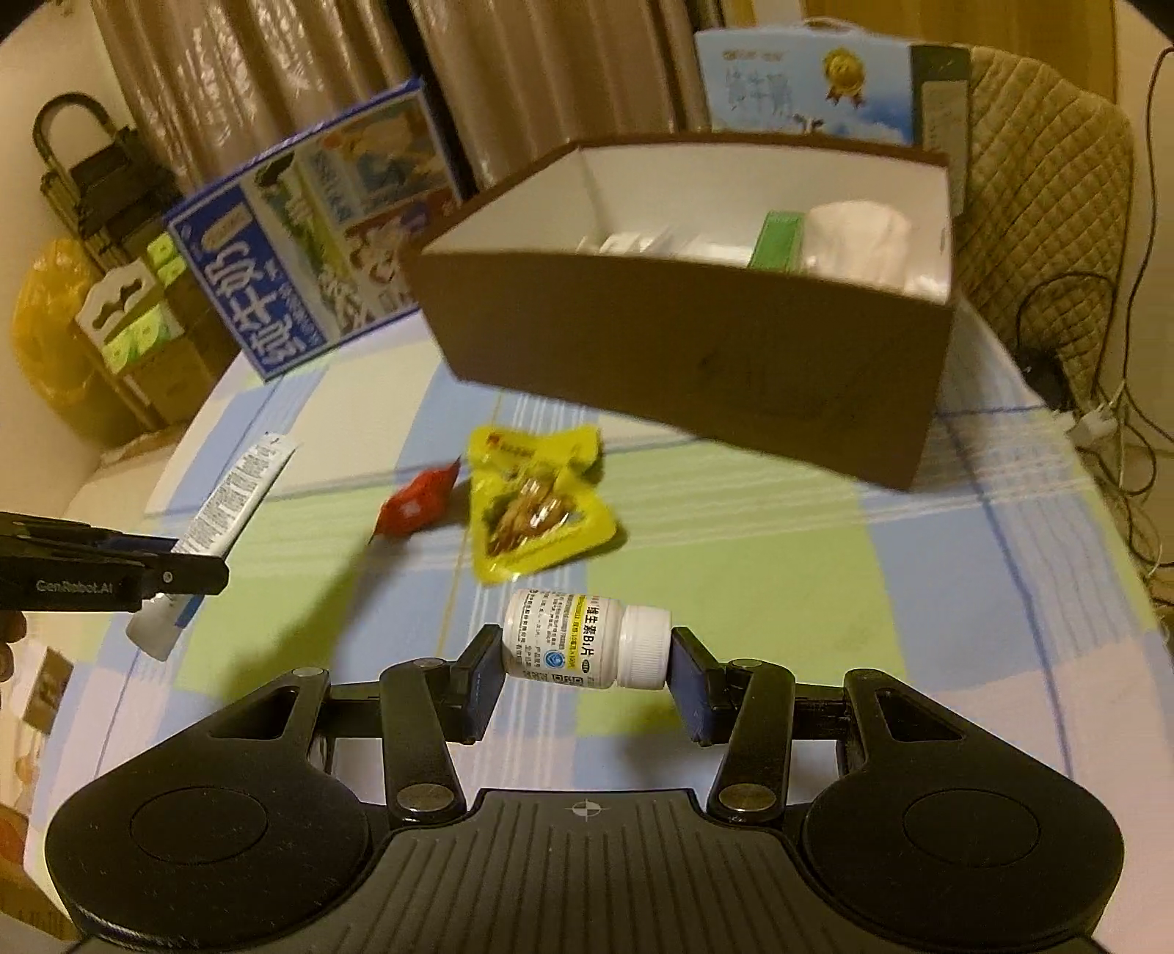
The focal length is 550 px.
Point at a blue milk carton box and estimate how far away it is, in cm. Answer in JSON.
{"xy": [315, 235], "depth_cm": 42.9}
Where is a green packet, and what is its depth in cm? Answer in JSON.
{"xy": [777, 238], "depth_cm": 34.8}
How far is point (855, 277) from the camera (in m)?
0.33
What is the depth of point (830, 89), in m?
0.35
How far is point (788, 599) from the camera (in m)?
0.25
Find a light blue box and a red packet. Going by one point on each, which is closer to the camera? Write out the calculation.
Light blue box: pixel (807, 81), depth ≈ 36.7 cm
Red packet: pixel (414, 502), depth ≈ 31.7 cm
Compare the depths: 31.7 < 36.7
Closer to the camera: red packet
